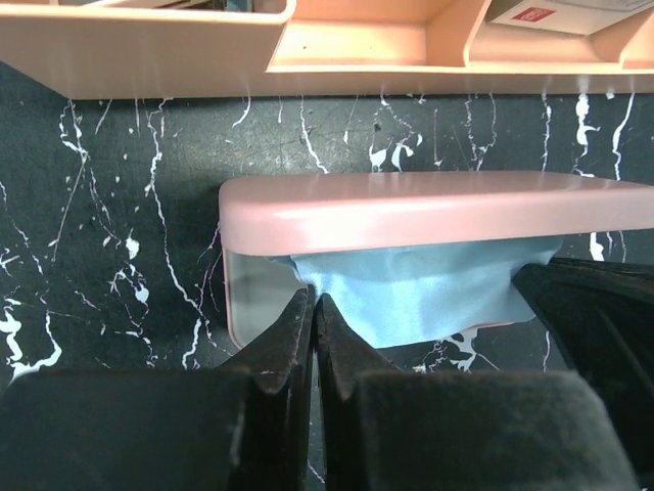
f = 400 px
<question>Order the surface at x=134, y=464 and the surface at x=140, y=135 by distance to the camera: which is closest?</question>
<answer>surface at x=134, y=464</answer>
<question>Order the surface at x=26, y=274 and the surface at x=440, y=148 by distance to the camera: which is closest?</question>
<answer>surface at x=26, y=274</answer>
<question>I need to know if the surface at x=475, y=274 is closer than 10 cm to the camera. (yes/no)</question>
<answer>No</answer>
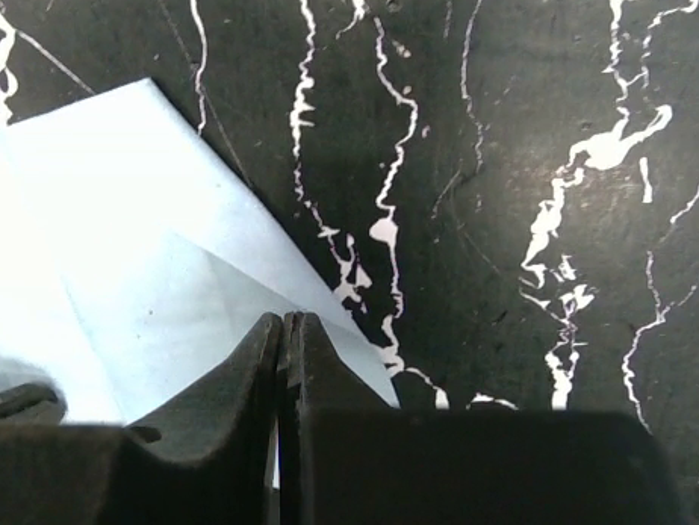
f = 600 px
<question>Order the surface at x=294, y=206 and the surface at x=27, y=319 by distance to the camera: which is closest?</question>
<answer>surface at x=294, y=206</answer>
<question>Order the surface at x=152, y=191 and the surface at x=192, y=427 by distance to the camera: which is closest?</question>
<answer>surface at x=192, y=427</answer>
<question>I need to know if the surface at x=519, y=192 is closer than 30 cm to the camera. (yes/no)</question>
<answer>Yes</answer>
